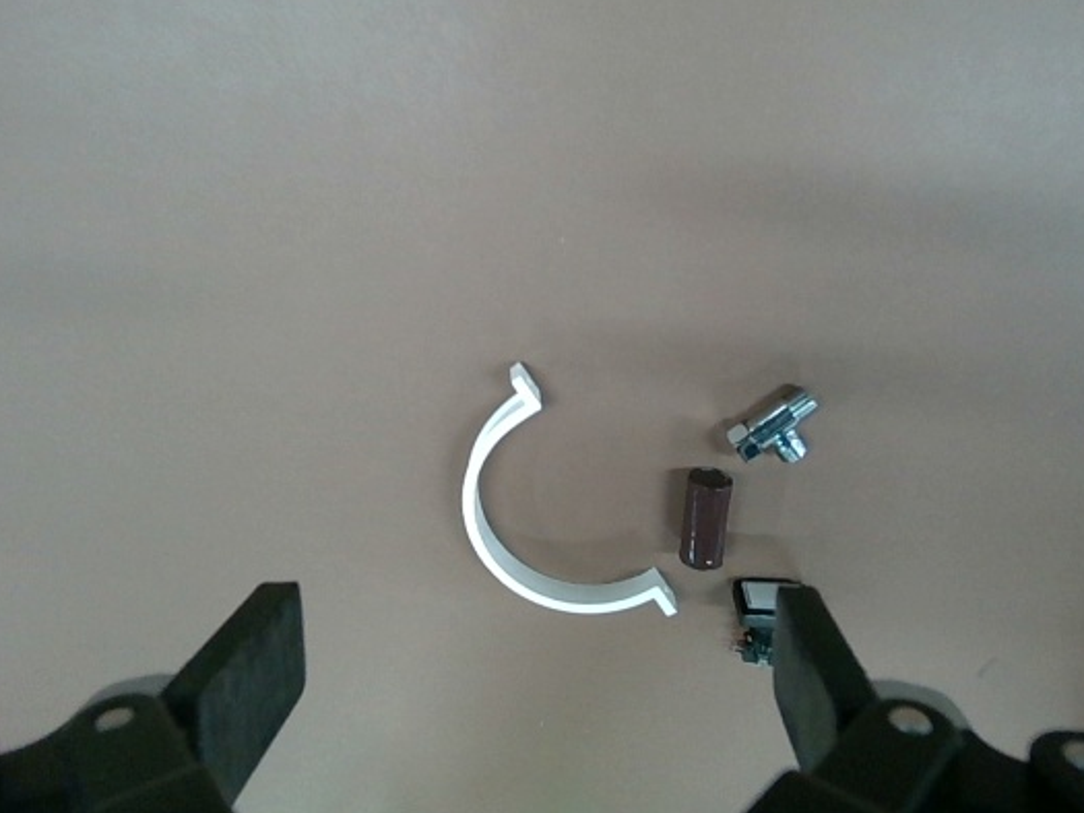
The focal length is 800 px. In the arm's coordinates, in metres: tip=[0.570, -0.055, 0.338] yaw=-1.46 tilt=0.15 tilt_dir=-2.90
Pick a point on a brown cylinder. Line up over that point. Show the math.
Brown cylinder: at (707, 518)
Going straight down, the gripper lands at: (561, 298)
Offset right in the image ≈ 0.092 m
Offset up in the image ≈ -0.144 m
Image right, in the arm's axes = (cos(yaw), sin(yaw)) = (cos(-1.46), sin(-1.46)) = (0.111, -0.994)
Image up, in the arm's axes = (-sin(yaw), cos(yaw)) = (0.994, 0.111)
Move = offset right * image right + offset up * image up = 0.092 * (0.111, -0.994) + (-0.144) * (0.994, 0.111) = (-0.133, -0.107) m
Target = tip + move = (0.570, -0.055) + (-0.133, -0.107) = (0.437, -0.162) m
Distance to move = sqrt((-0.133)^2 + (-0.107)^2) = 0.171 m
Lined up before the move (within 0.02 m)? 0.171 >= 0.02, so no
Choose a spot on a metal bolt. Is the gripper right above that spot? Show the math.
Metal bolt: at (773, 428)
Going straight down, the gripper lands at: (561, 298)
Offset right in the image ≈ 0.133 m
Offset up in the image ≈ -0.084 m
Image right, in the arm's axes = (cos(yaw), sin(yaw)) = (cos(-1.46), sin(-1.46)) = (0.111, -0.994)
Image up, in the arm's axes = (-sin(yaw), cos(yaw)) = (0.994, 0.111)
Move = offset right * image right + offset up * image up = 0.133 * (0.111, -0.994) + (-0.084) * (0.994, 0.111) = (-0.069, -0.142) m
Target = tip + move = (0.570, -0.055) + (-0.069, -0.142) = (0.501, -0.197) m
Distance to move = sqrt((-0.069)^2 + (-0.142)^2) = 0.158 m
Lined up (within 0.02 m)? 0.158 >= 0.02, so no
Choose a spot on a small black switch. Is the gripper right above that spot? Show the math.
Small black switch: at (756, 601)
Going straight down, the gripper lands at: (561, 298)
Offset right in the image ≈ 0.127 m
Offset up in the image ≈ -0.208 m
Image right, in the arm's axes = (cos(yaw), sin(yaw)) = (cos(-1.46), sin(-1.46)) = (0.111, -0.994)
Image up, in the arm's axes = (-sin(yaw), cos(yaw)) = (0.994, 0.111)
Move = offset right * image right + offset up * image up = 0.127 * (0.111, -0.994) + (-0.208) * (0.994, 0.111) = (-0.193, -0.149) m
Target = tip + move = (0.570, -0.055) + (-0.193, -0.149) = (0.377, -0.204) m
Distance to move = sqrt((-0.193)^2 + (-0.149)^2) = 0.244 m
Lined up (within 0.02 m)? 0.244 >= 0.02, so no
